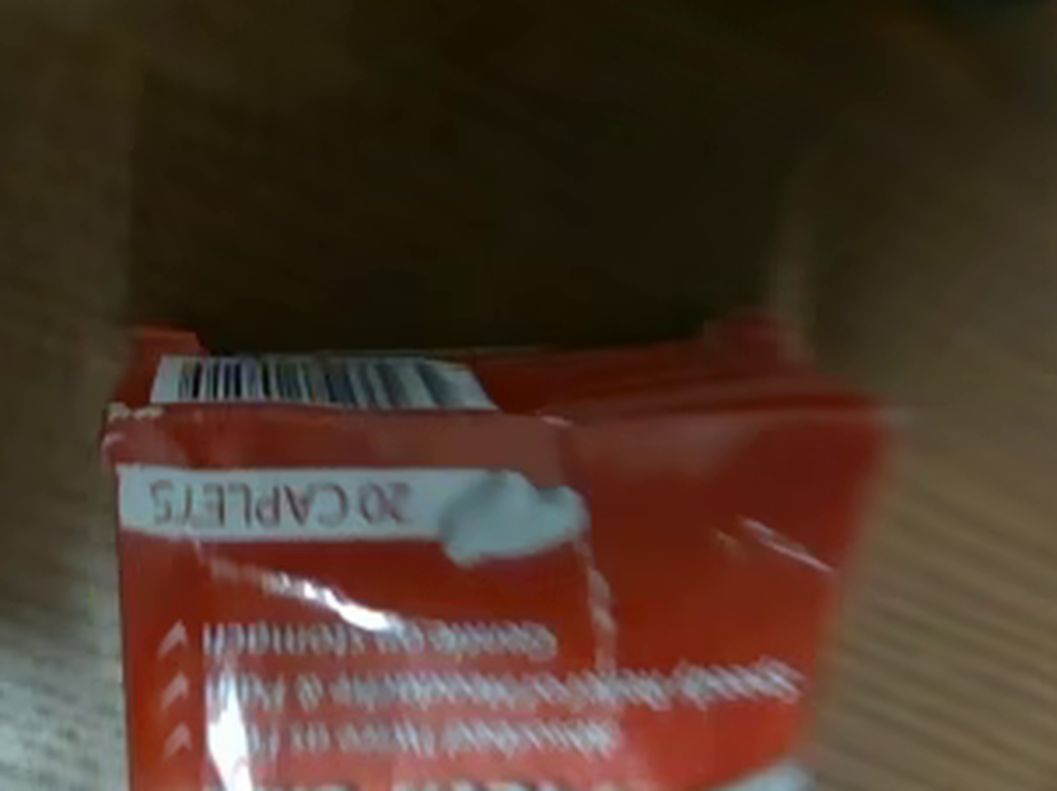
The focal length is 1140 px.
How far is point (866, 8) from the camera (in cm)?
12.1
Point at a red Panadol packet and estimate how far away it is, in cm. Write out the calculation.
Position in the image: (481, 561)
Edge pixels: (129, 750), (801, 738)
Size in the image = sqrt((801 - 129)^2 + (750 - 738)^2) = 672 px
True size: about 6.2 cm
Depth = focal length * true size / size in the image = 1140 * 6.2 / 672 = 10.5 cm
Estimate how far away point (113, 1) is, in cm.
11.3
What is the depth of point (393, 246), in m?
0.124
